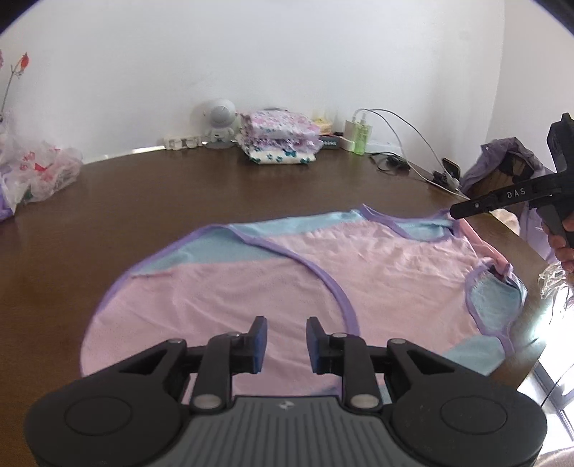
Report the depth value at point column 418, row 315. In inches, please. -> Its depth is about 9.5 inches.
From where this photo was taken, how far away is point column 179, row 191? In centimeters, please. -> Approximately 43.0 centimeters.
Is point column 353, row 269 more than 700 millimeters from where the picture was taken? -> no
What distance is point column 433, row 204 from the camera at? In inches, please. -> It's 19.8 inches away.
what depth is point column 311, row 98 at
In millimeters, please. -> It's 739 millimeters away.
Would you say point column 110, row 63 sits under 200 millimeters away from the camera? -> no
